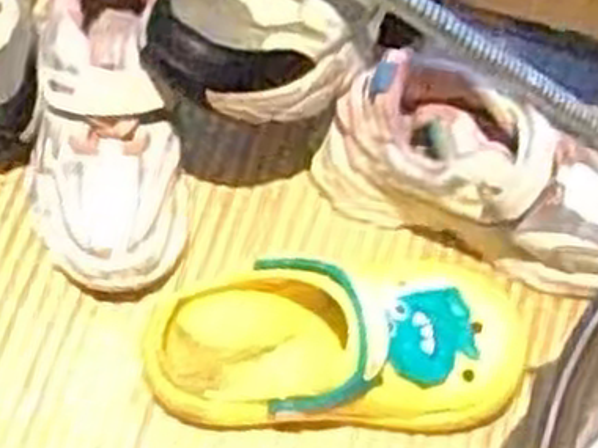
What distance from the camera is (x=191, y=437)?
55.1 cm

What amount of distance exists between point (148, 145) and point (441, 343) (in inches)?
6.50

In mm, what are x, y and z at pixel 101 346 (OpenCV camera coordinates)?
(-97, 60, 567)

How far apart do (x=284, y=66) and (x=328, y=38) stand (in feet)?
0.09

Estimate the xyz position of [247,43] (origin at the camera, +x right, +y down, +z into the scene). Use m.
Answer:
(-0.023, -0.079, 0.524)

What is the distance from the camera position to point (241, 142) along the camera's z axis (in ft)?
1.94

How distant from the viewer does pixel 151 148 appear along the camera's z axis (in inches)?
21.92

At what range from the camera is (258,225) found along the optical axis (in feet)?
2.02

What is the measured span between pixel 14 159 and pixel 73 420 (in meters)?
0.14

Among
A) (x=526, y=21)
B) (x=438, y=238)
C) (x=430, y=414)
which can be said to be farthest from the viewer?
(x=526, y=21)

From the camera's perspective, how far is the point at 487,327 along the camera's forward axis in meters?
0.54

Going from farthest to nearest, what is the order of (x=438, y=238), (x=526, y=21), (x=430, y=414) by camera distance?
(x=526, y=21) → (x=438, y=238) → (x=430, y=414)

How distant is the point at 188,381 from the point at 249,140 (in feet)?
0.42

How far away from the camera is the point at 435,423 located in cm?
54.5

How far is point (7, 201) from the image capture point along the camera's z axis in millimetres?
599

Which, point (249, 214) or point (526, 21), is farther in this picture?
point (526, 21)

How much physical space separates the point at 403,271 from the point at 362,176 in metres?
0.06

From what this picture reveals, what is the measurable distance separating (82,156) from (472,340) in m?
0.20

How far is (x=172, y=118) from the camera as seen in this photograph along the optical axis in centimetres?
57.5

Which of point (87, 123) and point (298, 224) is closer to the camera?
point (87, 123)

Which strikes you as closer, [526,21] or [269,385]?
[269,385]

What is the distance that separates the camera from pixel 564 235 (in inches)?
21.83

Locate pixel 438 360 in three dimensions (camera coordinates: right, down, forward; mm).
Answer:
(63, 62, 526)
